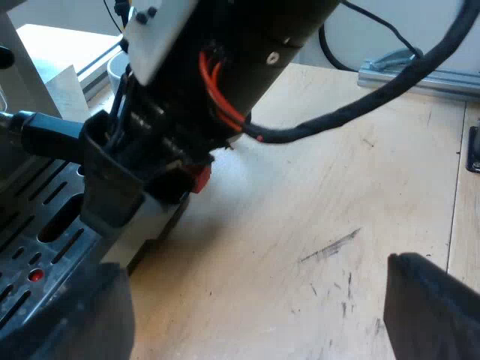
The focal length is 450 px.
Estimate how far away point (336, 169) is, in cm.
48.2
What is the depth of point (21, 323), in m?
0.30
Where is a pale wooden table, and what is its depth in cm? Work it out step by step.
Pixel: (314, 194)
Opposite edges: (176, 226), (451, 226)
Size in pixels = 451 - 176 = 275 px
Actual size ≈ 25.4 cm
Depth = focal length × actual size / size in pixels = 450 × 25.4 / 275 = 41.6 cm
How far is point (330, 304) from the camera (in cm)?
36.3
